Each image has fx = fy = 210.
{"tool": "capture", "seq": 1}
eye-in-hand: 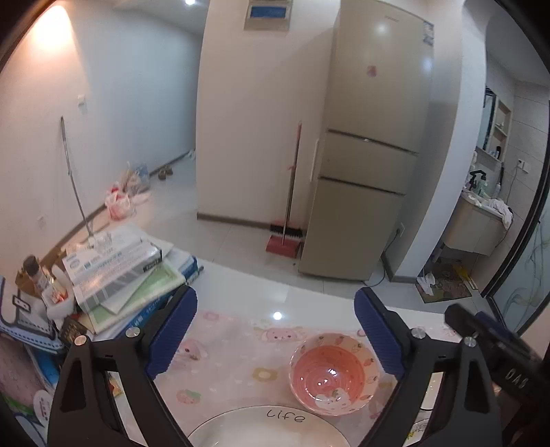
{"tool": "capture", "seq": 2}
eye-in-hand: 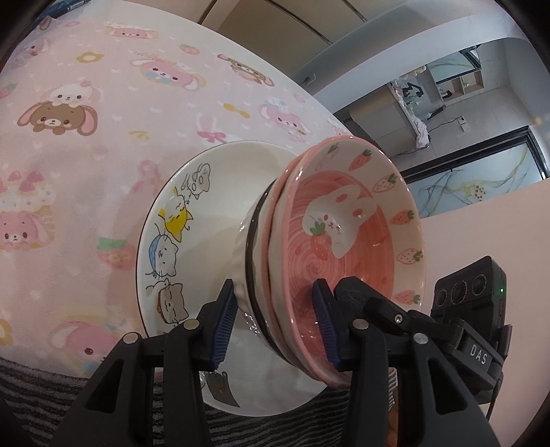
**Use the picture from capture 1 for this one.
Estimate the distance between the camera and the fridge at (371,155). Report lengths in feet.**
3.0ft, roughly.

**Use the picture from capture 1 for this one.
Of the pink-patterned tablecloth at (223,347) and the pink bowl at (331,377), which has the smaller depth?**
the pink bowl

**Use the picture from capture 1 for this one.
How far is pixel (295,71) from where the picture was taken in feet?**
Estimated at 3.7ft.

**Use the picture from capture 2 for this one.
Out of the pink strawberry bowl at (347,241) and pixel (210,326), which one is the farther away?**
the pink strawberry bowl at (347,241)

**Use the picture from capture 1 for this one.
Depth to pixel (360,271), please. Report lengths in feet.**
Depth: 4.4ft.

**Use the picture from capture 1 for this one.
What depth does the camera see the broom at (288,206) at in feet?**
The depth is 4.5ft.

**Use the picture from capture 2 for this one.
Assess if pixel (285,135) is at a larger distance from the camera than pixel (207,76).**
Yes

